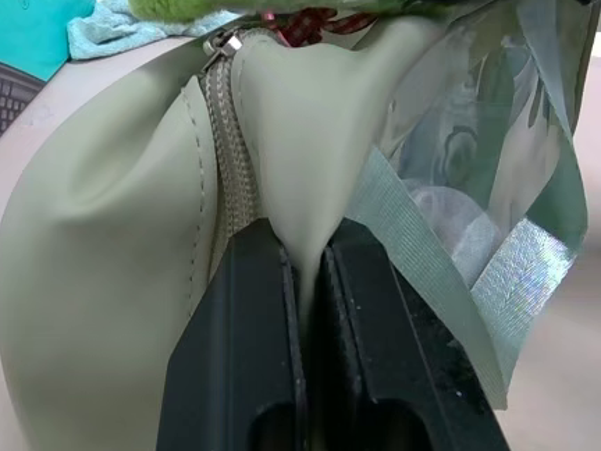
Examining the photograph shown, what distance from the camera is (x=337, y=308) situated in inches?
2.67

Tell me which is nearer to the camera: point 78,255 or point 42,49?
point 78,255

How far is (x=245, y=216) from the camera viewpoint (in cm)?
10.1

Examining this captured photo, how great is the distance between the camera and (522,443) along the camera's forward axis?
21.4 cm

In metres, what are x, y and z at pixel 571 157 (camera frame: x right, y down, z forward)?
(0.107, -0.027, 0.227)

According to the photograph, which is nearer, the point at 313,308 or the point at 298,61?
the point at 313,308

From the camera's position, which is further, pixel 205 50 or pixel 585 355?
pixel 585 355

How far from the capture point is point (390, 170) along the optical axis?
11.2 centimetres

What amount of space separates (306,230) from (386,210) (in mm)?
34

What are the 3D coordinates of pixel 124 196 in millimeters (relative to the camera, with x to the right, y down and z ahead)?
(-32, -5, 97)

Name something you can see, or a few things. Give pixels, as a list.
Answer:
- pinkish cord (303, 24)

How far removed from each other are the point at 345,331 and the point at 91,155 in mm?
64

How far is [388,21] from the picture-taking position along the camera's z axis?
11.7 centimetres

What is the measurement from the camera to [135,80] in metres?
0.111

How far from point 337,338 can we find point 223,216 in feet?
0.144

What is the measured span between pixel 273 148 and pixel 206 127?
16 millimetres

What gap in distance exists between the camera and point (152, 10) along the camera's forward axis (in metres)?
0.101

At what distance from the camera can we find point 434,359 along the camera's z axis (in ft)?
0.213
